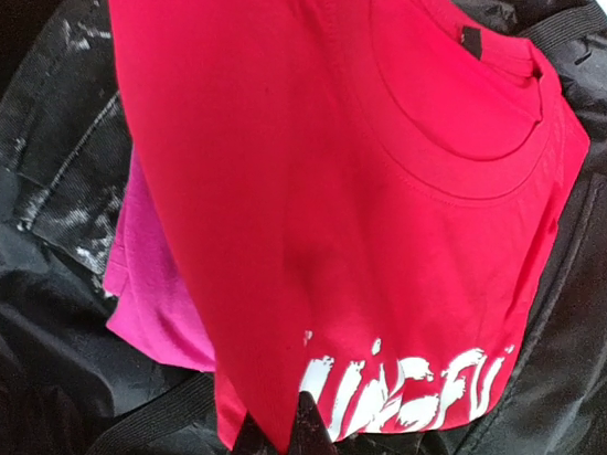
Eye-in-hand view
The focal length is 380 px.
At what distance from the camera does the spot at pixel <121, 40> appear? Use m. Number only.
0.091

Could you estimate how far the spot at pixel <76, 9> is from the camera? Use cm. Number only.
13.2

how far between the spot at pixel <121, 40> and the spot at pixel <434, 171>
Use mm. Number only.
140

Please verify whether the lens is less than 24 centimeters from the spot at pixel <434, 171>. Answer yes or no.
Yes.

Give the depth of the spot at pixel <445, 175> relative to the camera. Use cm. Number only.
17.2

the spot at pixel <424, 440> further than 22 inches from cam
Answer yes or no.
No.

